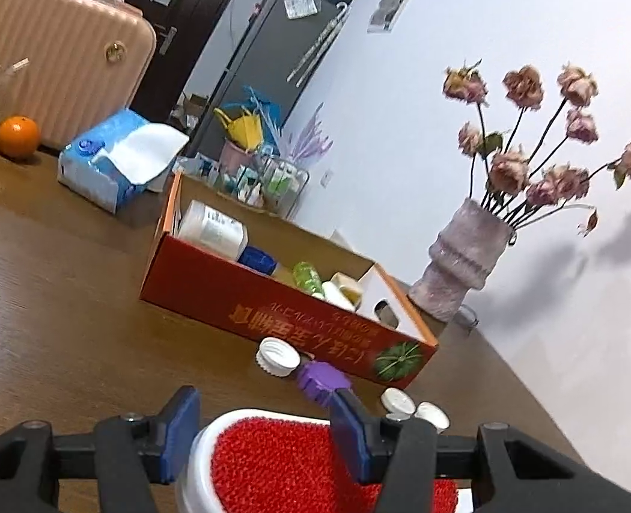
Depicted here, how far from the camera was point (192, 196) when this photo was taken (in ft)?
1.908

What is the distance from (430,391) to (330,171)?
1734 millimetres

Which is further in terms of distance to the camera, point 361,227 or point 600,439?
point 361,227

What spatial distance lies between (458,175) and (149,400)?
123.7 centimetres

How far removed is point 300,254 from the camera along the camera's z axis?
0.654 m

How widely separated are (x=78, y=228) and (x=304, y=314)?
26.3cm

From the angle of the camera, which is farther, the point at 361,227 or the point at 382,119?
the point at 382,119

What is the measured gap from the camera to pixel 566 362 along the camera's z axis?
78.5 centimetres

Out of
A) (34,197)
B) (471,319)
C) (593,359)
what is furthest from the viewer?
(471,319)

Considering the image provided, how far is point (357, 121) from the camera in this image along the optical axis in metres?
2.149

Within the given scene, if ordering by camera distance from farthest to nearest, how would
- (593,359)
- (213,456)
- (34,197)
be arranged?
(593,359)
(34,197)
(213,456)

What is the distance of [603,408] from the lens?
673 millimetres

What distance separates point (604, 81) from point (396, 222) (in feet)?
2.796

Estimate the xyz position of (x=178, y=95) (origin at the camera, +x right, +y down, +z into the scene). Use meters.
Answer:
(-1.447, -1.778, 4.527)

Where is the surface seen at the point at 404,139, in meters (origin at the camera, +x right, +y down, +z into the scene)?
(0.353, -0.458, 1.699)

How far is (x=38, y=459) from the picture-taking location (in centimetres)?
6.9

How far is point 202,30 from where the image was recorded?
4.292 meters

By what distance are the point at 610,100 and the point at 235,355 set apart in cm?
103.6

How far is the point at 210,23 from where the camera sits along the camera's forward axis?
4.275 metres

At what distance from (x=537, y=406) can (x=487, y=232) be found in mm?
352

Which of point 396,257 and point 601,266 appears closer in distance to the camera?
point 601,266

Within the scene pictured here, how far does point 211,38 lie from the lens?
14.287 feet

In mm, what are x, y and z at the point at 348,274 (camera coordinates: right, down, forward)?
(51, 27, 689)
